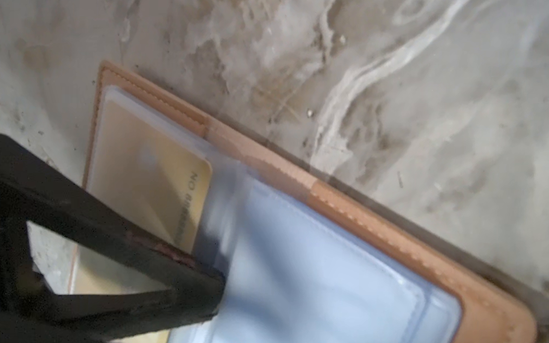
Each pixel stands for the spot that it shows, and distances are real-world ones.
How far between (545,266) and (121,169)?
0.457 ft

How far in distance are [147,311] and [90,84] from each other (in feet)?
0.339

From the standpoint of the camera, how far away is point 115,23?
160mm

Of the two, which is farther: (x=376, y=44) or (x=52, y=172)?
(x=52, y=172)

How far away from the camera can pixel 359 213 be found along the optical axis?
0.090 meters

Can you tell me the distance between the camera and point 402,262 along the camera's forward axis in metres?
0.082

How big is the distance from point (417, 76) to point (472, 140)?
0.061 ft

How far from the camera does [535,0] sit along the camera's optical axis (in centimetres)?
6.8

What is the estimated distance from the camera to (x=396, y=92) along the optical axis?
86mm

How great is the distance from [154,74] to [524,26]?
11.9cm

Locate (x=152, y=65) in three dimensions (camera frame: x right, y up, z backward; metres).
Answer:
(-0.044, 0.036, -0.145)

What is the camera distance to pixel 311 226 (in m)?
0.096

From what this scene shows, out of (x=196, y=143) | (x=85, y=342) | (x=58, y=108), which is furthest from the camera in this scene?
(x=58, y=108)

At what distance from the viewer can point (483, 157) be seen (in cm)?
7.3

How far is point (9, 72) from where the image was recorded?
229 mm

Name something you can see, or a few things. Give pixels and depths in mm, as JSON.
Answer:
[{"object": "gold card", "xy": [151, 182], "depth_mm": 136}]

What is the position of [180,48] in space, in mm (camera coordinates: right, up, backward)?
(-31, 39, -135)

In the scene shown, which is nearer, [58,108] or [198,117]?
[198,117]
